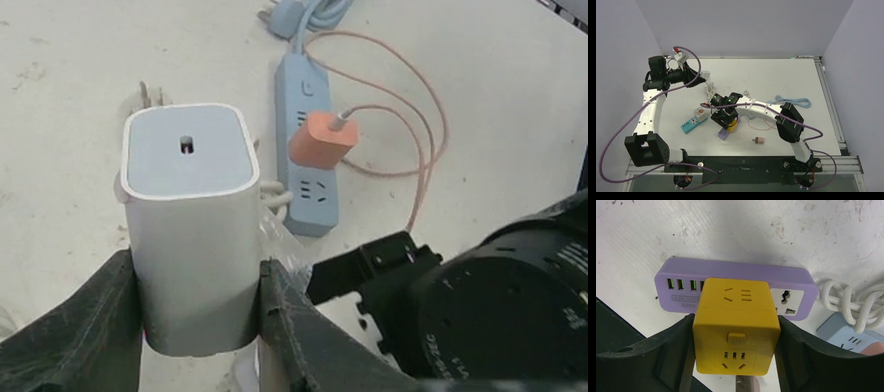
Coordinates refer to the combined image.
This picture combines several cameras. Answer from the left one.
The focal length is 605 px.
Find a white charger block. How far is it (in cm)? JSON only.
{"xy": [190, 210], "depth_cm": 11.2}
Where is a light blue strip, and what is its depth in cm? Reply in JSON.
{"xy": [312, 214], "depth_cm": 48.9}
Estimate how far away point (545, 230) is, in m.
0.21
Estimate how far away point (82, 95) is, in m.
0.51
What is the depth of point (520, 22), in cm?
73.2
